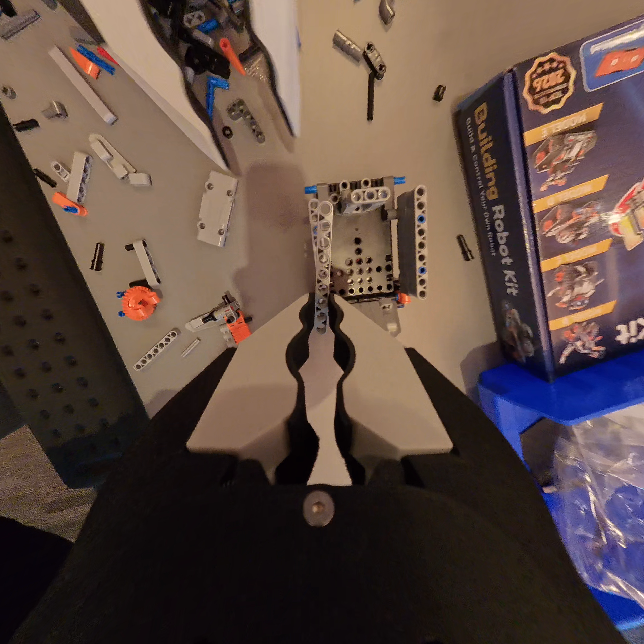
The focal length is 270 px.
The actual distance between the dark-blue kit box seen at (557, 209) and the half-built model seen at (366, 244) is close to 130 millimetres.
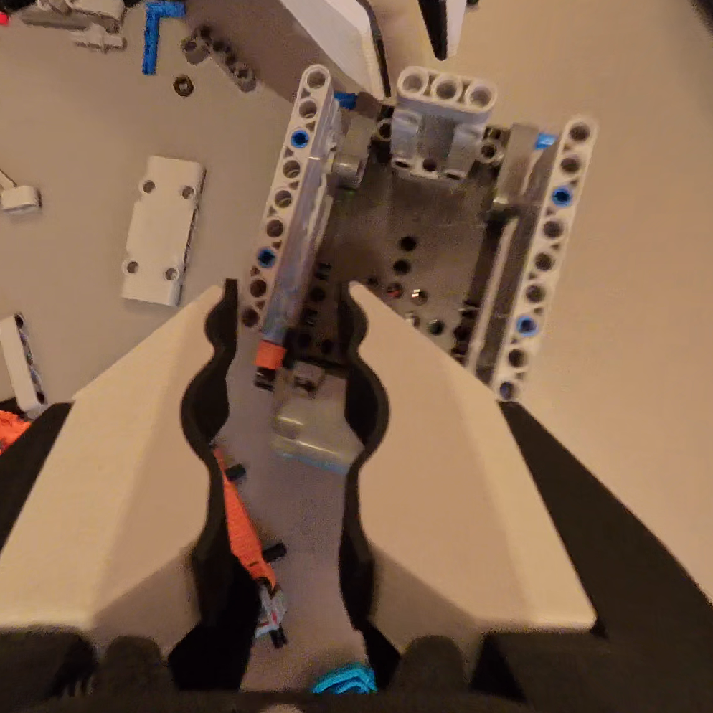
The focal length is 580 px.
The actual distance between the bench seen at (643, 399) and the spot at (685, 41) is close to 128 millimetres.
